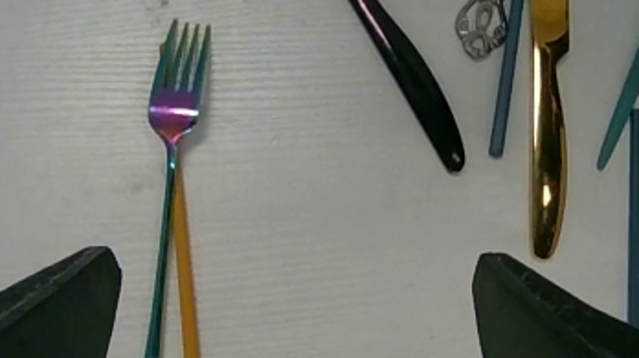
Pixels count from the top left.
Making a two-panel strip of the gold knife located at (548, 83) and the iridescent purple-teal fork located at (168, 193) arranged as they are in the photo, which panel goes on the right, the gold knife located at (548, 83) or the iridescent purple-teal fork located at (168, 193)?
the gold knife
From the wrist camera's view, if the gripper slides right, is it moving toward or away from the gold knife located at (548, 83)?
toward
